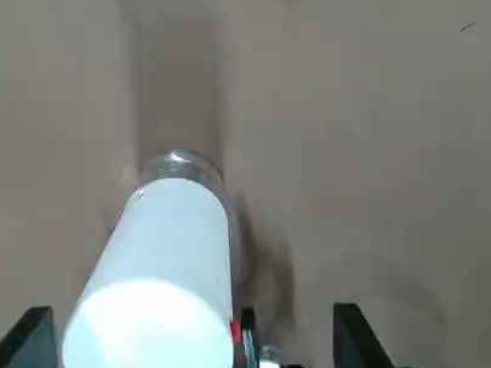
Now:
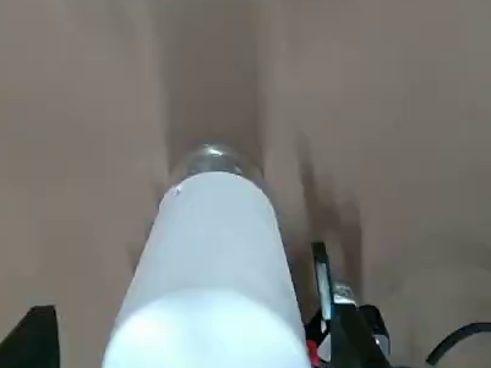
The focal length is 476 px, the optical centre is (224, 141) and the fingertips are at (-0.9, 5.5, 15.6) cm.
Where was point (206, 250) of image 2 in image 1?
[157, 248]
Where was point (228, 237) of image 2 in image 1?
[177, 238]
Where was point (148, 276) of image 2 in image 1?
[110, 264]
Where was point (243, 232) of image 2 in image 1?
[191, 234]
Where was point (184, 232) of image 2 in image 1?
[140, 233]
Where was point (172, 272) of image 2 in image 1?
[127, 264]
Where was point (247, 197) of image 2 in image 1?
[201, 202]
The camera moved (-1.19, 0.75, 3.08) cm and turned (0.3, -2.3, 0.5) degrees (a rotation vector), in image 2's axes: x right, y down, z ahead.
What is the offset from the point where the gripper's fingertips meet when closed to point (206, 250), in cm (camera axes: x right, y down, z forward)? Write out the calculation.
Match in image 1: (157, 248)
Lens distortion: small
Corrected for the turn = (157, 248) rotated by (-0.3, 2.3, -0.5) degrees = (177, 251)
Shift in x = 177 - 206 = -29 px
Pixels from centre = 177 - 224 = -47 px
Depth = (focal length * move right - pixels from centre * move ahead) / shift = (476 * (-1.19) - (-47) * 3.08) / (-29) = (-566.44 - (-144.76)) / (-29) = -421.68 / (-29) = 14.5 cm
Right of the camera = (x - centre x) * depth / focal length = (206 - 224) * 14.5 / 476 = -0.5 cm
Down from the camera = (y - centre y) * depth / focal length = (250 - 141) * 14.5 / 476 = 3.3 cm
From the fingertips = (right, down, depth) - fingertips = (-0.5, 3.3, 14.5) - (-0.9, 5.5, 15.6) = (0.4, -2.2, -1.1) cm
Between the fingers? no
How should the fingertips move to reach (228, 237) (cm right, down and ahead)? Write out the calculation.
Match in image 1: (177, 238)
Lens distortion: small
Corrected for the turn = (177, 238) rotated by (-0.3, 2.3, -0.5) degrees = (197, 241)
Shift in x = 197 - 228 = -31 px
Pixels from centre = 197 - 224 = -27 px
Depth = (focal length * move right - pixels from centre * move ahead) / shift = (476 * (-1.19) - (-27) * 3.08) / (-31) = (-566.44 - (-83.16)) / (-31) = -483.28 / (-31) = 15.6 cm
Right of the camera = (x - centre x) * depth / focal length = (228 - 224) * 15.6 / 476 = 0.1 cm
Down from the camera = (y - centre y) * depth / focal length = (237 - 141) * 15.6 / 476 = 3.1 cm
From the fingertips = (right, down, depth) - fingertips = (0.1, 3.1, 15.6) - (-0.9, 5.5, 15.6) = (1.0, -2.4, 0.0) cm
Between the fingers? no
